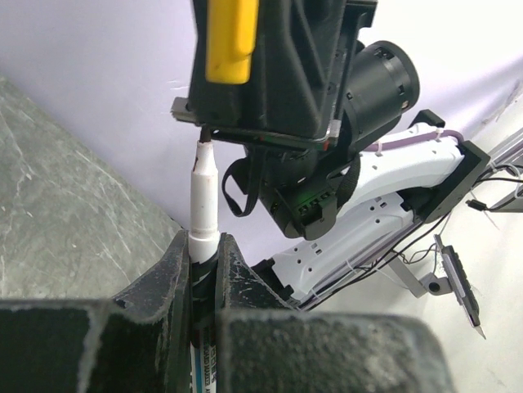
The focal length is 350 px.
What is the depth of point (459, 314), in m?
1.169
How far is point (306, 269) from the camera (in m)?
0.479
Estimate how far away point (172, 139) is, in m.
0.729
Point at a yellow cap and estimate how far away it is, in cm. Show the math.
Location: (231, 24)
Opposite edges: (208, 40), (254, 42)
Apparent span = sqrt((254 - 208)^2 + (42 - 40)^2) = 46 px
Actual span ≈ 1.1 cm
Depth = focal length * actual span / apparent span = 350 * 1.1 / 46 = 8.4 cm
